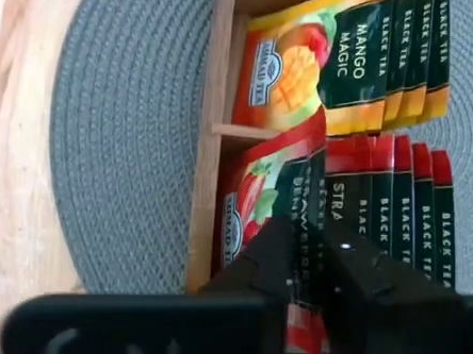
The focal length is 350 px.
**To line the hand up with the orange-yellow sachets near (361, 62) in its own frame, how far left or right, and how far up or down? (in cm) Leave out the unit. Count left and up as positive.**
[-2.1, 4.7]

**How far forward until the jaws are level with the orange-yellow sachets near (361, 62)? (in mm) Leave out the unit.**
30

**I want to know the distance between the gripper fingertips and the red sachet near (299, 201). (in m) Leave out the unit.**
0.013

